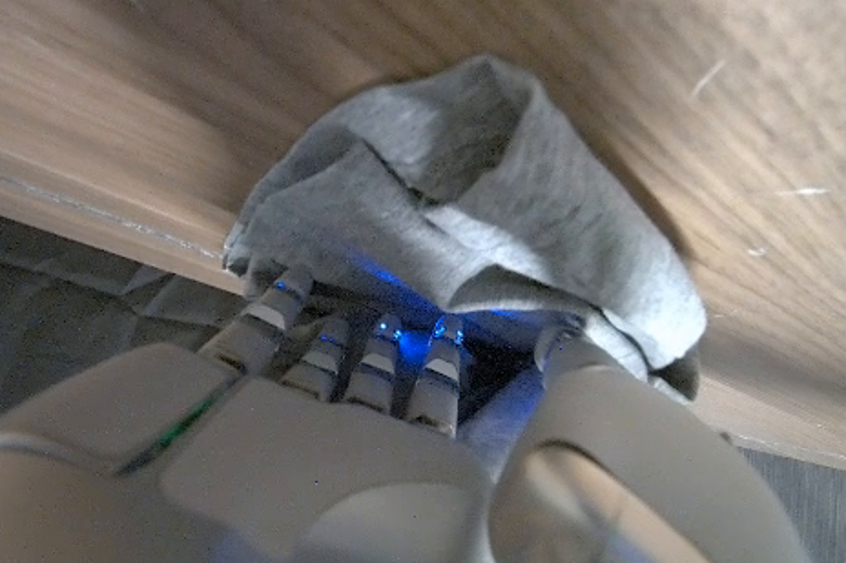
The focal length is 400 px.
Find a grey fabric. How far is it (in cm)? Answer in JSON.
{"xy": [469, 192], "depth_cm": 7.7}
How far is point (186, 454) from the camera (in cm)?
6.0
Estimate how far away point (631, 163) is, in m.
0.08
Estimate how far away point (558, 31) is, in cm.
6.3
